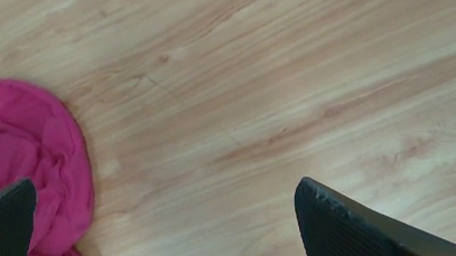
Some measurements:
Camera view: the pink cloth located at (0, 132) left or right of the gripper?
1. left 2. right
1.
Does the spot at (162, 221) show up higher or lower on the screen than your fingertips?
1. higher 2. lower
2.
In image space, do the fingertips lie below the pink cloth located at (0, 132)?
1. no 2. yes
2.
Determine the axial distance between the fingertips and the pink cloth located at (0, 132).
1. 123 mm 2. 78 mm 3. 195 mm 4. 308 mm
3.
